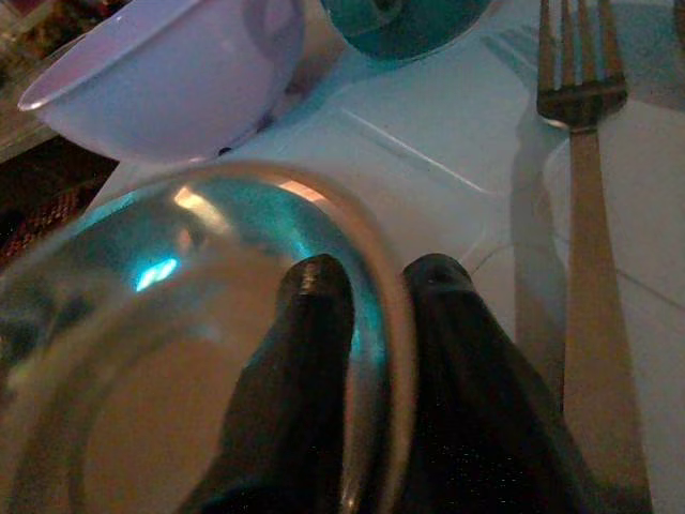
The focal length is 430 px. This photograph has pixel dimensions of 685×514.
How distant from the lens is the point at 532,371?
7.0 centimetres

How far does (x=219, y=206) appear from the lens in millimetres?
158

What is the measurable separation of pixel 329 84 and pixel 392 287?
0.140 meters

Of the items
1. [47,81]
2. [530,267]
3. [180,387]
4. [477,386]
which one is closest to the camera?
[477,386]

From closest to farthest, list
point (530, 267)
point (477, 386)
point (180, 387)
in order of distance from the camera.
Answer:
point (477, 386) < point (530, 267) < point (180, 387)

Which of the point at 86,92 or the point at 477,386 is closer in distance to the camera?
the point at 477,386

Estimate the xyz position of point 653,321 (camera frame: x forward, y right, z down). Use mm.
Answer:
(80, 58, 13)

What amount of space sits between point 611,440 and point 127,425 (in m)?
0.135

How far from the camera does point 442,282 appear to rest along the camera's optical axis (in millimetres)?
90

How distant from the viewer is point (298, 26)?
19.2cm

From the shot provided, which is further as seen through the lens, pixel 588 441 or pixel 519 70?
pixel 519 70

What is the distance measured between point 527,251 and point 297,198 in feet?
0.233

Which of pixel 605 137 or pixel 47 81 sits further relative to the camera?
pixel 47 81

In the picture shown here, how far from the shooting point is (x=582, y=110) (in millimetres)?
114

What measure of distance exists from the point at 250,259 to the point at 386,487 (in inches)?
3.85

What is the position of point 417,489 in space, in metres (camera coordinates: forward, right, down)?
(0.067, 0.012, 0.037)

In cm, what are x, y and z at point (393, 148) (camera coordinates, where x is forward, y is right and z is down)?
(14.7, 1.8, -3.5)

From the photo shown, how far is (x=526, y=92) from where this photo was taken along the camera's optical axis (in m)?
0.137

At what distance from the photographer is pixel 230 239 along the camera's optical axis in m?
0.157

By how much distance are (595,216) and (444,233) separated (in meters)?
0.035

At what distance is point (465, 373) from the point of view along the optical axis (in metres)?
0.067

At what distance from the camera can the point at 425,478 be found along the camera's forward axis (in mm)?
67

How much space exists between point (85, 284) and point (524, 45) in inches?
7.24
